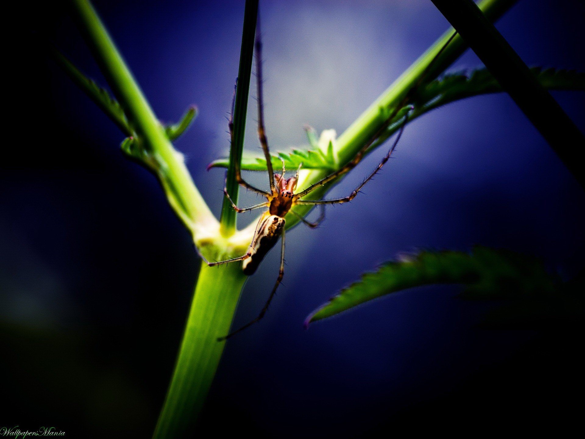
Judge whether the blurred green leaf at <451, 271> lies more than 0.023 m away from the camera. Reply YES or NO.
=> YES
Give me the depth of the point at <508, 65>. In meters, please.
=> around 0.03 m
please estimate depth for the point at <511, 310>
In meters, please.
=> around 0.03 m
